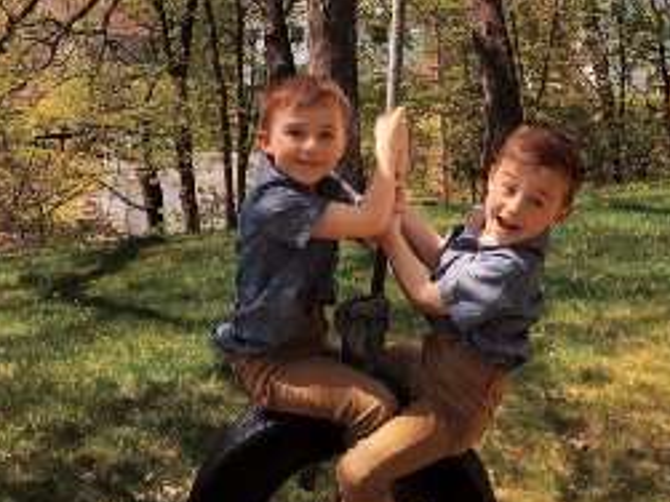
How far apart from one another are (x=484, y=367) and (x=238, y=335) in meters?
0.76

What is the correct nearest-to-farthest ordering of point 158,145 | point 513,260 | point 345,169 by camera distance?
point 513,260
point 345,169
point 158,145

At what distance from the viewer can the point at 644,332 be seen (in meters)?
8.43

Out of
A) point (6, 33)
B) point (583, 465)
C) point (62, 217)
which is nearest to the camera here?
point (583, 465)

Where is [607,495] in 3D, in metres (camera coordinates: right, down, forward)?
(1.54, 1.39, 6.13)

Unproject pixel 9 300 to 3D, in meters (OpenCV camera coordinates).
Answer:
(-3.05, 0.47, 10.68)

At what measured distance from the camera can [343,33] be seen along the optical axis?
460 inches

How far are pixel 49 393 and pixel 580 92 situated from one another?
31.7 meters

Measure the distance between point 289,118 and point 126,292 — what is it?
764cm

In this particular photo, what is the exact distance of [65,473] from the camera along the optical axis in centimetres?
641

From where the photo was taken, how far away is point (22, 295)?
1089 centimetres

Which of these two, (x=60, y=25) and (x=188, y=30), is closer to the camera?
(x=60, y=25)

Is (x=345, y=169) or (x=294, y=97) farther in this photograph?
(x=345, y=169)

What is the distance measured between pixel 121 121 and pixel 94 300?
874 inches

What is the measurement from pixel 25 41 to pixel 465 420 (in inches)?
994

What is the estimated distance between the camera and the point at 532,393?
7.39 m

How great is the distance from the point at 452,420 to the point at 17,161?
30958 millimetres

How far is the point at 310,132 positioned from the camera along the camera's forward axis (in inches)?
128

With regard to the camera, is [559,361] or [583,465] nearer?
[583,465]

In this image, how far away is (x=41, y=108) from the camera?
33.1m

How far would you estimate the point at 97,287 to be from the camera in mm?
11037

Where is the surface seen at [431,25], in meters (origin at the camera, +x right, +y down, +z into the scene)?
(3.29, -7.66, 37.30)

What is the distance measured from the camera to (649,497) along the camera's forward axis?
610 cm
